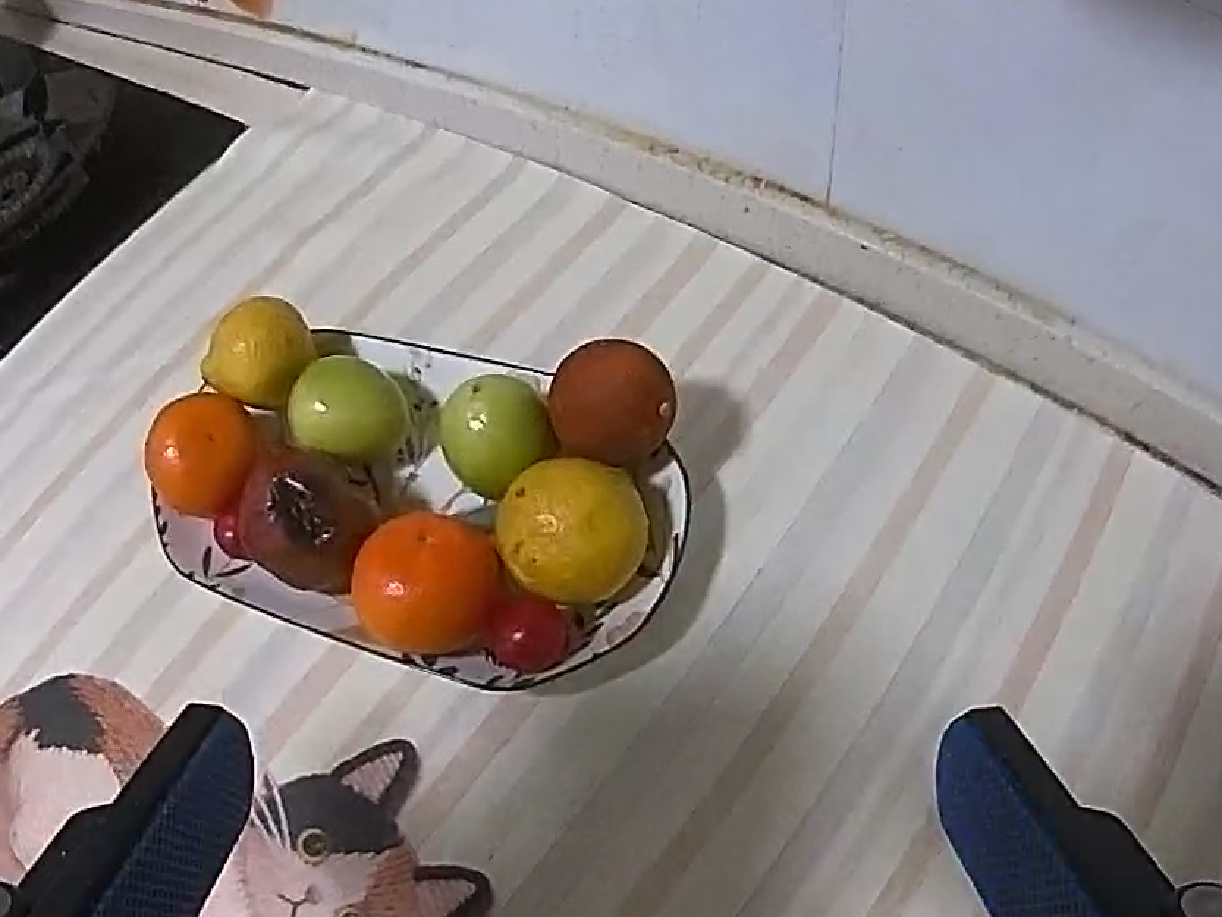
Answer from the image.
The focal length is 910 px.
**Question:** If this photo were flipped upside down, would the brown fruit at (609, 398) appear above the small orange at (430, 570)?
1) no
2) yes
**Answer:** 1) no

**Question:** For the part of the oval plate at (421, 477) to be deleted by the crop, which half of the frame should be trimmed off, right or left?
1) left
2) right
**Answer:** 1) left

